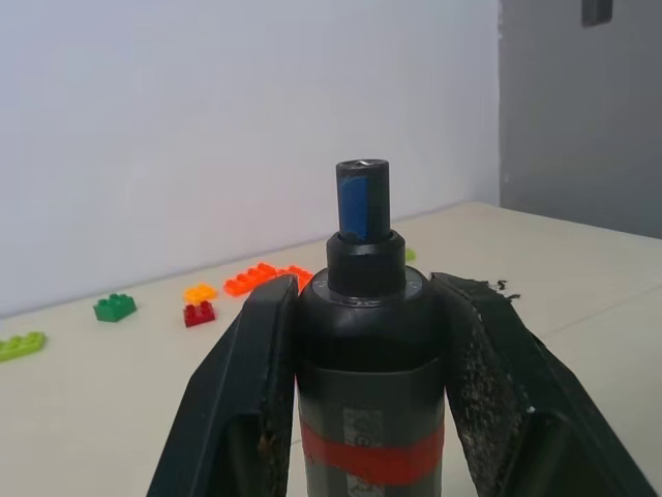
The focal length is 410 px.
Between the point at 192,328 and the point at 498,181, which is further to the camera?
the point at 498,181

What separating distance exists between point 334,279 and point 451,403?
36 millimetres

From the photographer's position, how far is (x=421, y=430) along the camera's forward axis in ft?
0.276

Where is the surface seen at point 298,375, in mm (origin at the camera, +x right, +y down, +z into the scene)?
(-7, 27, 88)

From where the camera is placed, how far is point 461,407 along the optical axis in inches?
3.11

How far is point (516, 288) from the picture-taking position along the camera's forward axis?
418 millimetres

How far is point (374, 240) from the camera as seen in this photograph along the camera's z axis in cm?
8.1

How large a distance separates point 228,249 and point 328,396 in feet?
1.849

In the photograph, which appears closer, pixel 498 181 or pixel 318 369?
pixel 318 369

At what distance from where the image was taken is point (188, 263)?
604mm

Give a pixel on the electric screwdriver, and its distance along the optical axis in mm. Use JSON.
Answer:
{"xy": [367, 353], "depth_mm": 78}

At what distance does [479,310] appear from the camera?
0.072 m

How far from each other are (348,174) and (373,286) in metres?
0.022

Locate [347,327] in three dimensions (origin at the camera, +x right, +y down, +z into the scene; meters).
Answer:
(0.003, 0.015, 0.079)

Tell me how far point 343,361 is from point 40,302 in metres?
0.600

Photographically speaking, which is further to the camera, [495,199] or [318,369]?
[495,199]

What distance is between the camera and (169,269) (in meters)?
0.594

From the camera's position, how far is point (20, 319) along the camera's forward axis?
495 mm
